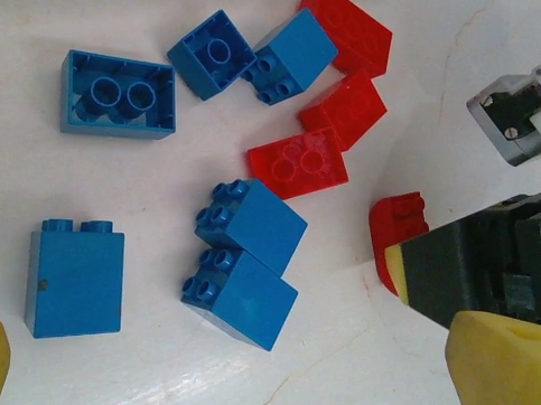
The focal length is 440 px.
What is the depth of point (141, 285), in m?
0.21
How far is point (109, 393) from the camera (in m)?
0.20
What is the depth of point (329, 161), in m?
0.24
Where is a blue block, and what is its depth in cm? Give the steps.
Location: (75, 276)
Edge pixels: (72, 335), (76, 232)
Size in pixels = sqrt((76 - 72)^2 + (335 - 232)^2) = 103 px
Actual size ≈ 3.8 cm
Distance = focal length * actual size / size in pixels = 440 * 3.8 / 103 = 16.2 cm
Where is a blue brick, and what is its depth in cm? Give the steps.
Location: (234, 288)
Edge pixels: (199, 268), (285, 320)
Size in pixels = sqrt((285 - 199)^2 + (320 - 268)^2) = 100 px
Actual size ≈ 4.7 cm
Distance = focal length * actual size / size in pixels = 440 * 4.7 / 100 = 20.7 cm
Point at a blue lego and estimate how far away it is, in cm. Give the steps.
Location: (212, 56)
Edge pixels: (184, 78), (240, 35)
Size in pixels = sqrt((240 - 184)^2 + (78 - 35)^2) = 71 px
Actual size ≈ 3.6 cm
Distance = focal length * actual size / size in pixels = 440 * 3.6 / 71 = 22.3 cm
